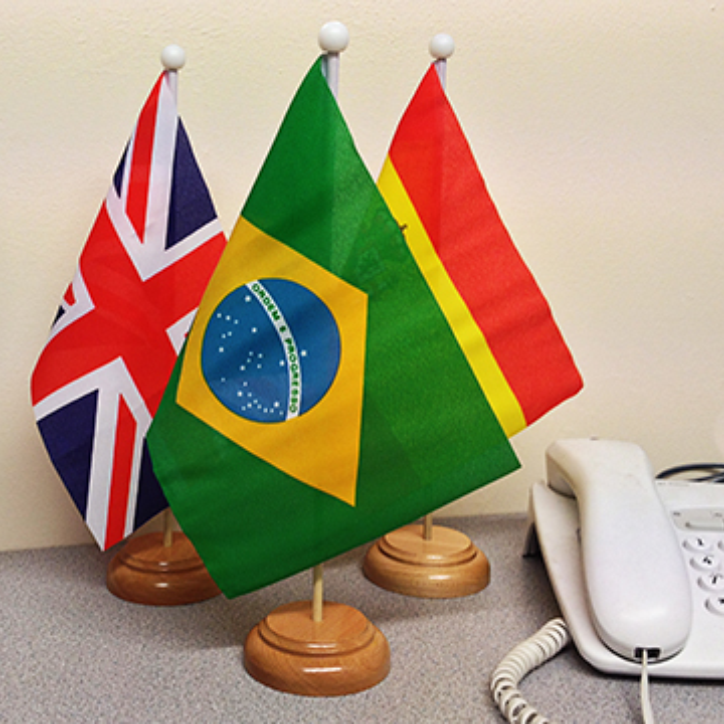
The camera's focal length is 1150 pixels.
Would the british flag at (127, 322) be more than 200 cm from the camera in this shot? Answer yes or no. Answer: no
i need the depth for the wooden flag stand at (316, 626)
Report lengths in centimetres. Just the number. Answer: 59.1
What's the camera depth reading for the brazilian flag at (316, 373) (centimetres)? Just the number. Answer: 56.1
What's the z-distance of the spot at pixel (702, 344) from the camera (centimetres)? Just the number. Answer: 85.9
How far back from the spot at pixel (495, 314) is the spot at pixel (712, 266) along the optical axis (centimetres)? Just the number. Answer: 21.5
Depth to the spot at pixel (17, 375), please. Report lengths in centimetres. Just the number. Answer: 76.8
